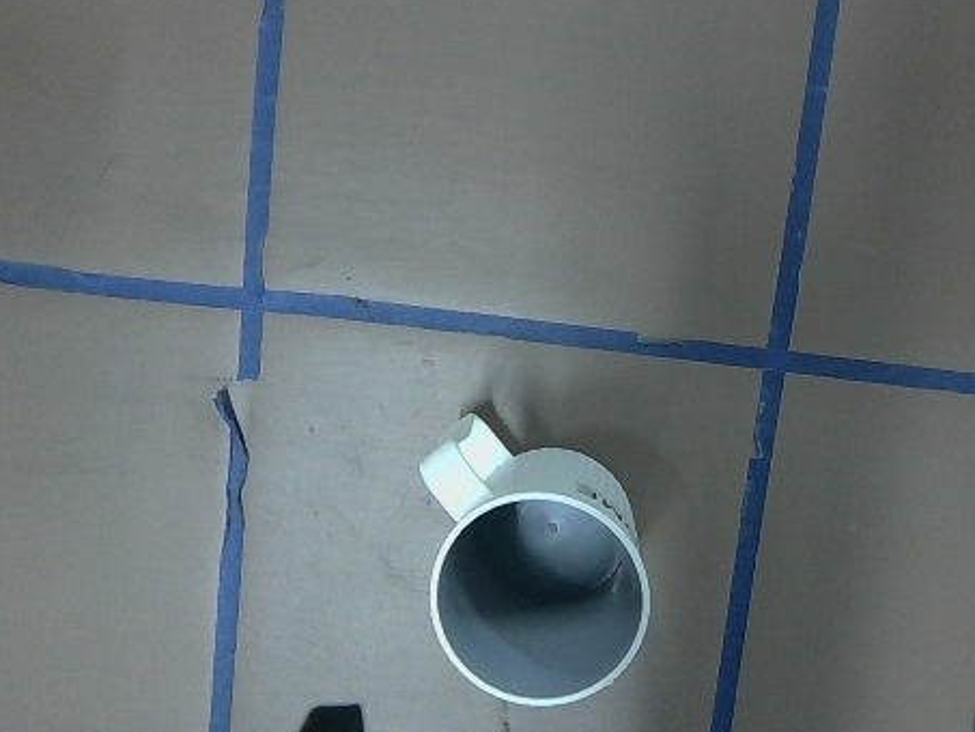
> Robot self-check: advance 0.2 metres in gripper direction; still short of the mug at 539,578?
yes
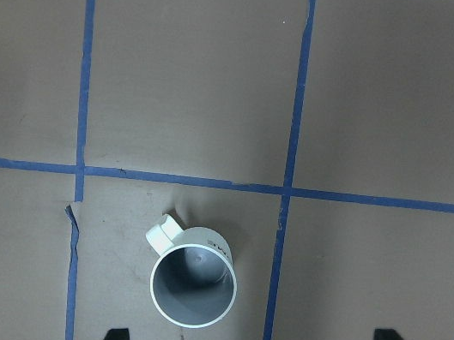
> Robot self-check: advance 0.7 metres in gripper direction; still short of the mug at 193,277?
no
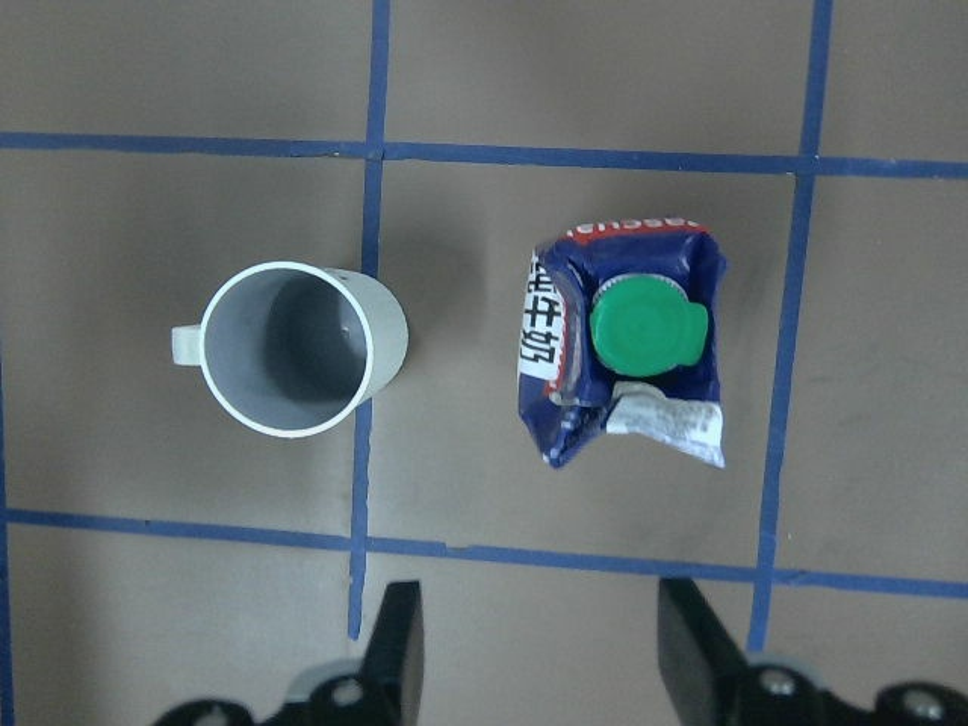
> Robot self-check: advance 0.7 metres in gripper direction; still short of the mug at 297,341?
no
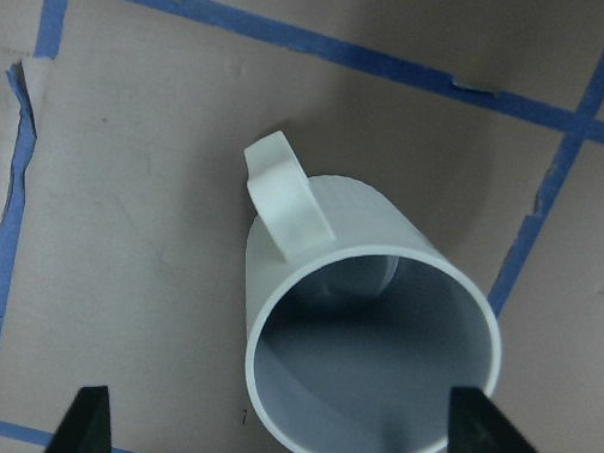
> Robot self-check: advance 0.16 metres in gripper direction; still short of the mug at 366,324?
no
